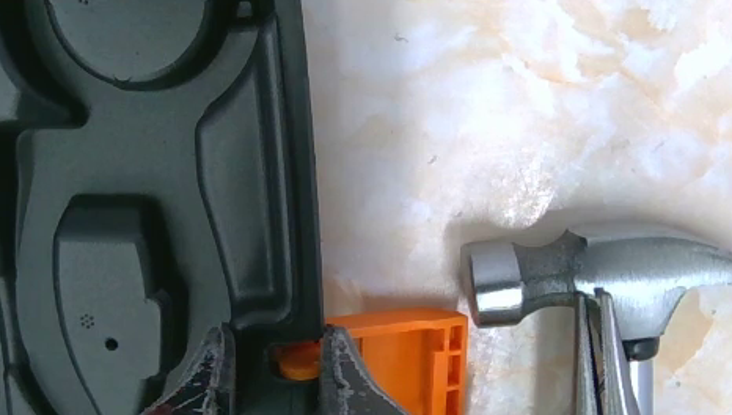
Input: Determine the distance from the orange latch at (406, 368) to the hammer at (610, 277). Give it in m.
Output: approximately 0.052 metres
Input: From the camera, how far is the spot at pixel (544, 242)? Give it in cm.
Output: approximately 17.0 centimetres
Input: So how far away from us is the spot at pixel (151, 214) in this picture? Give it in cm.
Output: approximately 15.2 centimetres
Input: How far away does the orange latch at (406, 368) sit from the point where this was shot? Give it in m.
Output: approximately 0.168 metres
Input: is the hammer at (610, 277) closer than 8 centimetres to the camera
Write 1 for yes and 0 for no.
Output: 0
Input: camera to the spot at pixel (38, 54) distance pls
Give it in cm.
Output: approximately 14.9 centimetres
